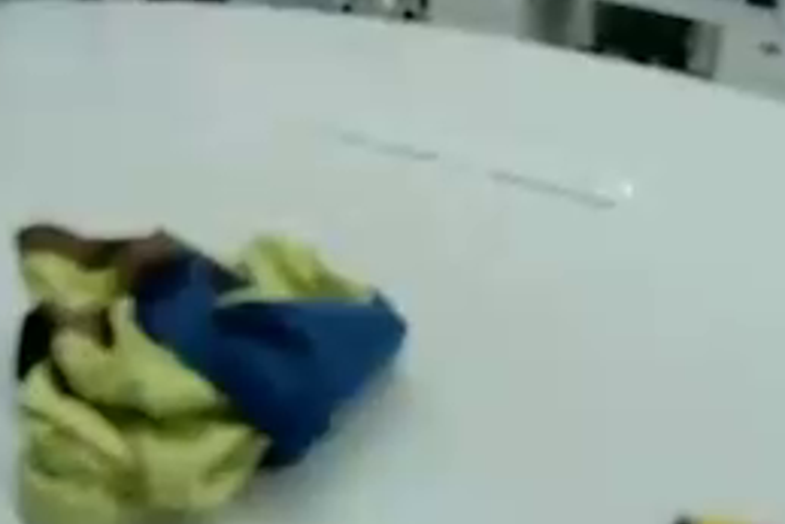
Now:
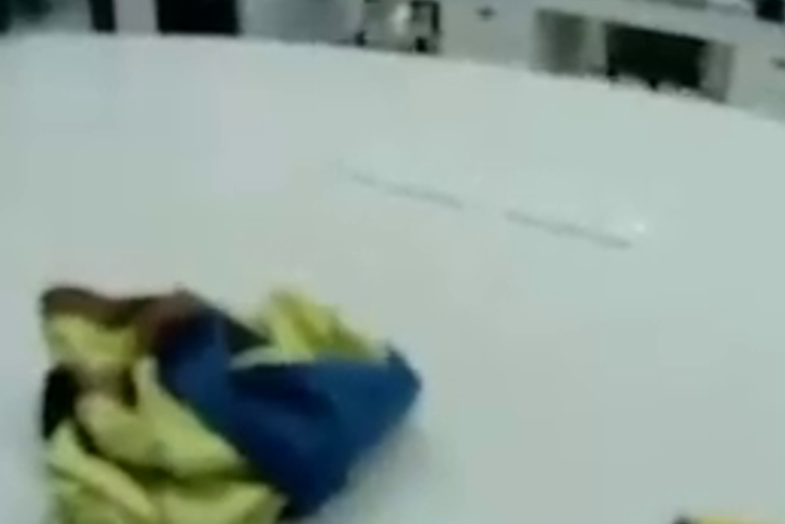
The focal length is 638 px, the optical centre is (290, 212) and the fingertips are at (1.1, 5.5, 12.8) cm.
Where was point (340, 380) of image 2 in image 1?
[323, 321]
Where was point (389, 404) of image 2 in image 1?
[373, 347]
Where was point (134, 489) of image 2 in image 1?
[108, 430]
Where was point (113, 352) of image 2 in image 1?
[93, 293]
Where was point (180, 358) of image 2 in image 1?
[158, 298]
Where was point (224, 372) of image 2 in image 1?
[205, 311]
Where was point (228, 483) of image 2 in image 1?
[207, 423]
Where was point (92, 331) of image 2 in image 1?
[71, 270]
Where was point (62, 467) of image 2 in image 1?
[35, 408]
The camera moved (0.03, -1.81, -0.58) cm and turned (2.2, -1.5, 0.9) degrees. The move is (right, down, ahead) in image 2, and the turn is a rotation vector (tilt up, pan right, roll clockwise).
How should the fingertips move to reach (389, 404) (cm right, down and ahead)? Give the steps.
In image 1: (373, 347)
Lens distortion: too large to triangulate
Estimated depth ≈ 29.1 cm
Right of the camera ≈ 4.7 cm
Down from the camera ≈ 9.1 cm
Offset = (right, down, depth) − fingertips = (4.7, 9.1, 29.1) − (1.1, 5.5, 12.8) = (3.6, 3.6, 16.3) cm
Is that point where the fingertips would close? no
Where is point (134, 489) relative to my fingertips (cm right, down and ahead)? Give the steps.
In image 1: (108, 430)
Lens distortion: too large to triangulate
Estimated depth ≈ 24.8 cm
Right of the camera ≈ -6.6 cm
Down from the camera ≈ 11.8 cm
Offset = (right, down, depth) − fingertips = (-6.6, 11.8, 24.8) − (1.1, 5.5, 12.8) = (-7.7, 6.3, 12.0) cm
Is that point where the fingertips would close? no
